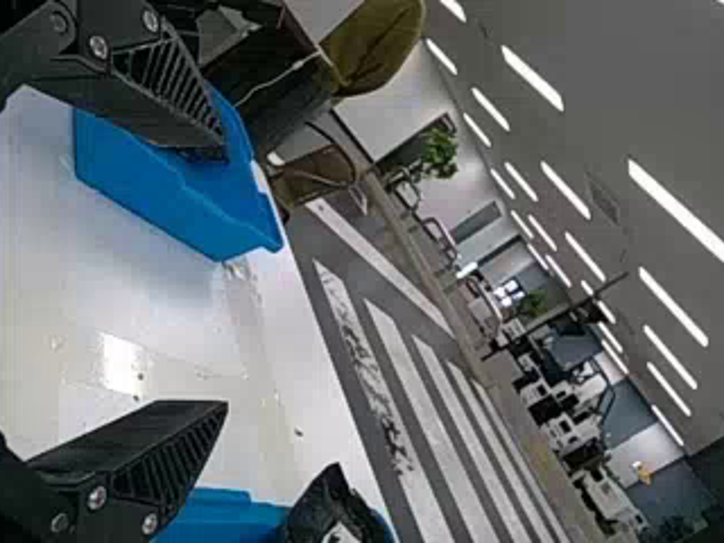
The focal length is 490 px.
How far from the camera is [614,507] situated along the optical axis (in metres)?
7.848

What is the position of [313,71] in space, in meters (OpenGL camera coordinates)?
(-0.145, 0.609, -1.500)

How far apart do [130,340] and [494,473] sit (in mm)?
4492

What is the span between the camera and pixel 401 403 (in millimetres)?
3320

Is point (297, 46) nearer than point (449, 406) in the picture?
Yes

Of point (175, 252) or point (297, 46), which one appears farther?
point (297, 46)

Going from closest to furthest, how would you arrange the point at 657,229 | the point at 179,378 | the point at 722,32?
1. the point at 179,378
2. the point at 722,32
3. the point at 657,229

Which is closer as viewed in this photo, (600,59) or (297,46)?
(297,46)

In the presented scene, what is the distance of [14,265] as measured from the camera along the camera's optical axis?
358 millimetres

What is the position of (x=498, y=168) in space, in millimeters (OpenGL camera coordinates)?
(2172, 1634, -7623)

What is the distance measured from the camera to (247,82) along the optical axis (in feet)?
5.664

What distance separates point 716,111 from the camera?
291.2 centimetres

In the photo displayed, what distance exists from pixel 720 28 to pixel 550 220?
5.136 meters

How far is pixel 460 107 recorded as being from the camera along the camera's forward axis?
300.82 inches

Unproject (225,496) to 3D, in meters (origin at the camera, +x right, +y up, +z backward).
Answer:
(-0.074, -0.122, -0.273)

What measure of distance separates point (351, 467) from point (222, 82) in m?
1.568

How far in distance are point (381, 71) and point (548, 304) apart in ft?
21.539

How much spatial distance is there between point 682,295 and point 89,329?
6.386 m

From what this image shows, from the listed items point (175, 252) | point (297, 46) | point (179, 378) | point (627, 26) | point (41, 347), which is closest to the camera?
point (41, 347)

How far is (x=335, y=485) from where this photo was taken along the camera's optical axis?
12.36 inches

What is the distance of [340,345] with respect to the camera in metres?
3.021

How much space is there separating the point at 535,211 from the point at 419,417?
5114 millimetres

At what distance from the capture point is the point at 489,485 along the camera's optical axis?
3921 mm
